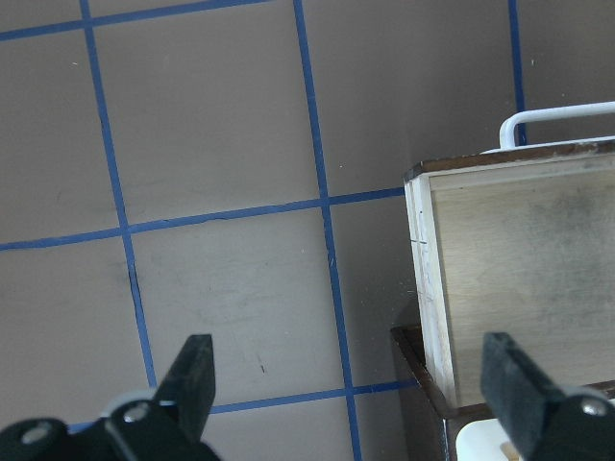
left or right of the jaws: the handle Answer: right
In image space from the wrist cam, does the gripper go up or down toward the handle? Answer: up
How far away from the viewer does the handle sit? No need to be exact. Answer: roughly 38 cm
